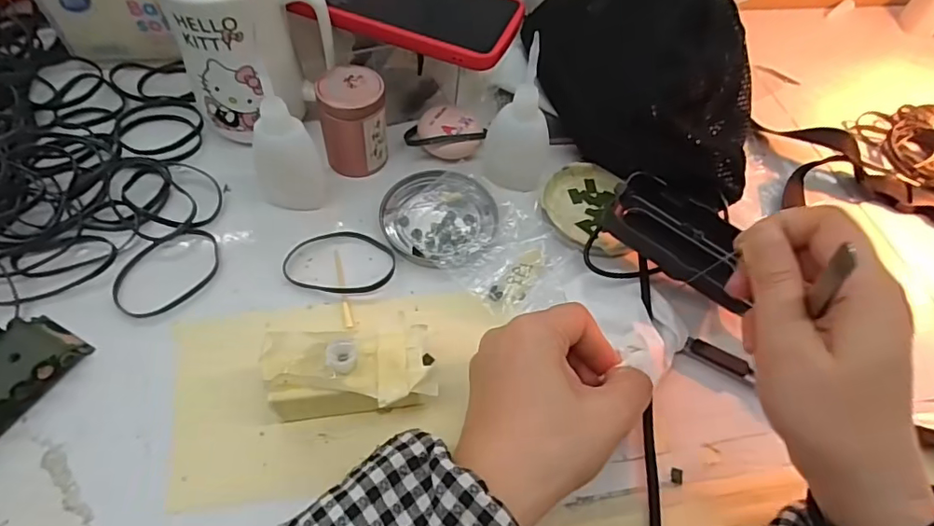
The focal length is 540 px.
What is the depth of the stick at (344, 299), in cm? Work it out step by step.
Endpoints: (334, 251), (350, 329)
Actual span ≈ 5.0 cm
Span in the image = √((350 − 334)² + (329 − 251)²) = 80 px
Distance = focal length × actual span / span in the image = 540 × 5.0 / 80 = 33.8 cm
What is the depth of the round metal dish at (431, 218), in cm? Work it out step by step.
Endpoints: (379, 218), (499, 218)
Actual span ≈ 8.2 cm
Span in the image = 499 − 379 = 120 px
Distance = focal length × actual span / span in the image = 540 × 8.2 / 120 = 36.9 cm
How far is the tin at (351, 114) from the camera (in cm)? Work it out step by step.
Endpoints: (347, 65), (355, 177)
Actual span ≈ 7.9 cm
Span in the image = √((355 − 347)² + (177 − 65)²) = 112 px
Distance = focal length × actual span / span in the image = 540 × 7.9 / 112 = 38.1 cm
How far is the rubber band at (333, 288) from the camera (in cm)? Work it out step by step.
Endpoints: (282, 262), (396, 262)
Actual span ≈ 7.4 cm
Span in the image = 396 − 282 = 114 px
Distance = focal length × actual span / span in the image = 540 × 7.4 / 114 = 35.1 cm
